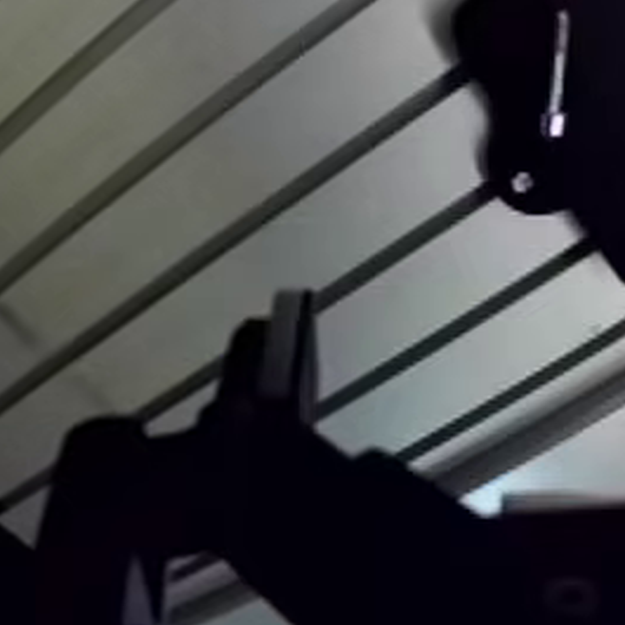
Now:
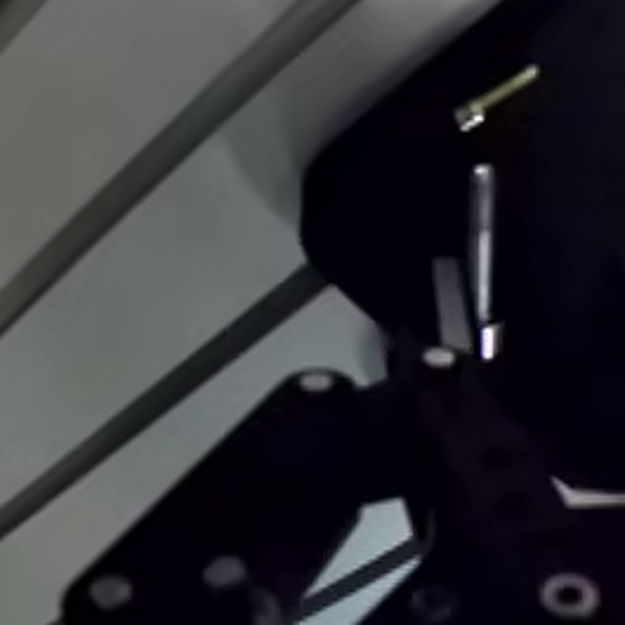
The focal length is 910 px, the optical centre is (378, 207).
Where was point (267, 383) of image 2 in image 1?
[408, 158]
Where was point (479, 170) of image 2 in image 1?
[561, 15]
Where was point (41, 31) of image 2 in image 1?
out of view
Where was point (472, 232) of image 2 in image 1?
[555, 51]
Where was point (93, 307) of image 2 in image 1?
[304, 90]
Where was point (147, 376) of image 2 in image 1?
[329, 145]
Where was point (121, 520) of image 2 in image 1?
[280, 269]
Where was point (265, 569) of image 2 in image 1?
on the gripper
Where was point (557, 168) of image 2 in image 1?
[605, 24]
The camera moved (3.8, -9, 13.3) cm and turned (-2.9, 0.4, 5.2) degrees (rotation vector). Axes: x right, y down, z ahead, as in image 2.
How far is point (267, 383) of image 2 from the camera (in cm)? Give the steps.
Match in image 1: (408, 158)
Lens distortion: small
Corrected for the turn = (408, 158) rotated by (2.9, -0.4, -5.2) degrees = (395, 109)
Shift in y = 109 - 383 = -274 px
Pixels from centre = 109 - 207 = -98 px
Depth = (focal length × move down - pixels from centre × move ahead) / shift = (910 × (-9) - (-98) × 13.3) / (-274) = (-8190 - (-1303.4)) / (-274) = -6886.6 / (-274) = 25.1 cm
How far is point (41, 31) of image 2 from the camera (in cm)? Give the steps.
Match in image 1: out of view, so can't triangulate
Estimated depth ≈ 19.4 cm
